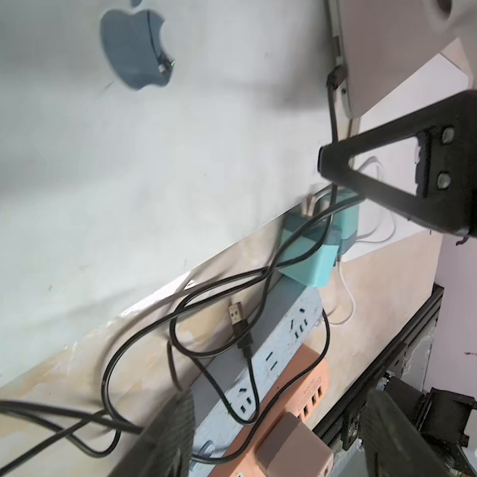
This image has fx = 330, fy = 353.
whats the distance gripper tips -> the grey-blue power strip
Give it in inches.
6.2
